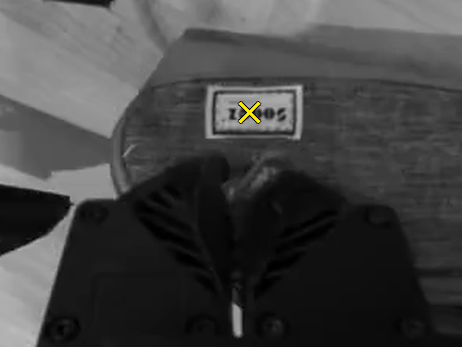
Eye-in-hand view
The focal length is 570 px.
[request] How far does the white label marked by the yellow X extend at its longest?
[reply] 3.8cm.
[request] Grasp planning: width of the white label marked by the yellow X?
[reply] 2.0cm.
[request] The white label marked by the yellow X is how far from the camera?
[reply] 21.9cm.
